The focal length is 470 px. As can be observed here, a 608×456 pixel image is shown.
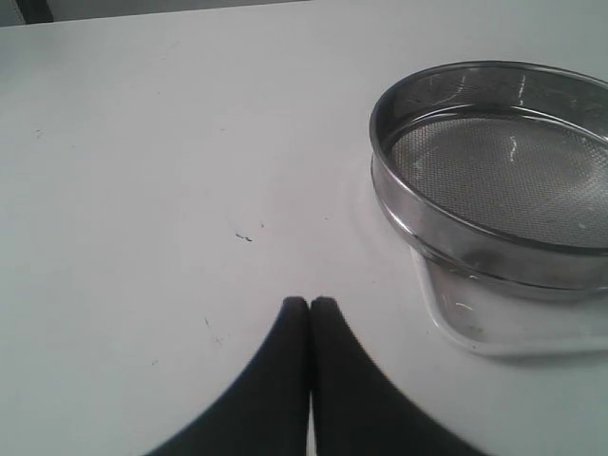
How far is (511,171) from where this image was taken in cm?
35.1

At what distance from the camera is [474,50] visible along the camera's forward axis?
0.520 meters

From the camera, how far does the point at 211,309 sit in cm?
28.1

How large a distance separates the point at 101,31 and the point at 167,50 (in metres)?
0.127

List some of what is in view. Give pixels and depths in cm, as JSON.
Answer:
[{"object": "sieve", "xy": [493, 170], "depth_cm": 35.4}, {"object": "white tray", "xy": [476, 328], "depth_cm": 26.2}]

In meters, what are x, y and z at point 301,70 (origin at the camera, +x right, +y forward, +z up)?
(-0.001, 0.510, 0.148)

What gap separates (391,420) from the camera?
0.220 ft

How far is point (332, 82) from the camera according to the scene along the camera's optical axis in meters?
0.488

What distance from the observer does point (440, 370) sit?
0.244 metres

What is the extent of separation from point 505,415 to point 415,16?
51.2cm

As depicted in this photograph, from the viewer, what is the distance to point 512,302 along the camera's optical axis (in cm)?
27.2

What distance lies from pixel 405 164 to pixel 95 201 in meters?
0.238

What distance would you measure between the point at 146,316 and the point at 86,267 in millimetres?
65

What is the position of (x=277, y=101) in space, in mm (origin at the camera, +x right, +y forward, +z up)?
(-25, 464, 105)

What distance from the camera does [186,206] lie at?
35.3cm

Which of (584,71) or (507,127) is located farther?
(584,71)

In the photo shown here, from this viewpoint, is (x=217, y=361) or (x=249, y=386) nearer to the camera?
(x=249, y=386)
